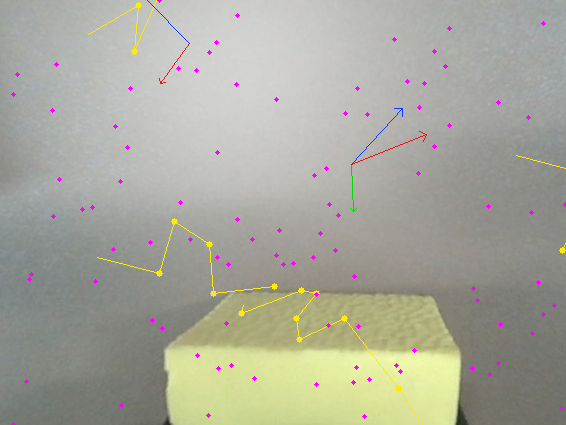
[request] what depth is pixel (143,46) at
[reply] ~17.1 cm
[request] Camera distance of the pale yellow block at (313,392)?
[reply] ~11.5 cm
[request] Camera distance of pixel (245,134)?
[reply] ~17.0 cm
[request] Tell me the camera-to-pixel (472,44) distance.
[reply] ~15.8 cm
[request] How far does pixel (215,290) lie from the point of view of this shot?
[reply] ~17.6 cm
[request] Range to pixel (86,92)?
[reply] ~17.4 cm
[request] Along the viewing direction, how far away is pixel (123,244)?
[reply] ~17.8 cm
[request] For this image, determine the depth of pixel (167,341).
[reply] ~18.0 cm
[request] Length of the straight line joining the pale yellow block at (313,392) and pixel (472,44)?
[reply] ~10.5 cm
